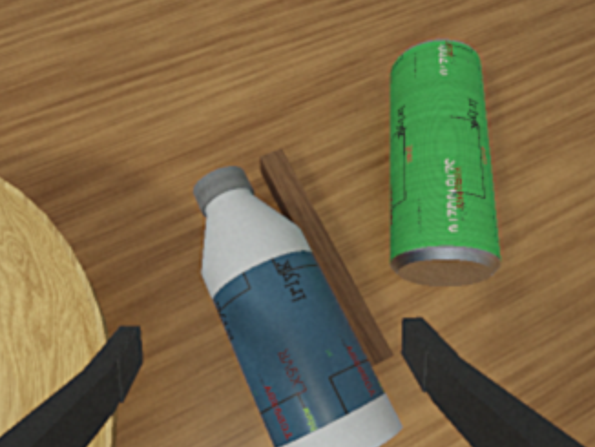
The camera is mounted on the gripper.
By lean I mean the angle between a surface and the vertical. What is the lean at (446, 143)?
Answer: 79°.
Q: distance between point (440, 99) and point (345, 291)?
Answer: 0.11 m.
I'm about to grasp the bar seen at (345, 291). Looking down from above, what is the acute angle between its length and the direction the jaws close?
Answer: 67°.
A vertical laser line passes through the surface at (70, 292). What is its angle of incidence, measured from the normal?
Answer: 54°.
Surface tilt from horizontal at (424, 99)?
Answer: 33°.
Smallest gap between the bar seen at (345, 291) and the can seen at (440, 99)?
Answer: 0.02 m.
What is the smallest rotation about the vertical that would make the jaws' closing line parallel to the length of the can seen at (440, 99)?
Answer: 83°.
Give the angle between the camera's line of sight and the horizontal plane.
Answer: 67°.
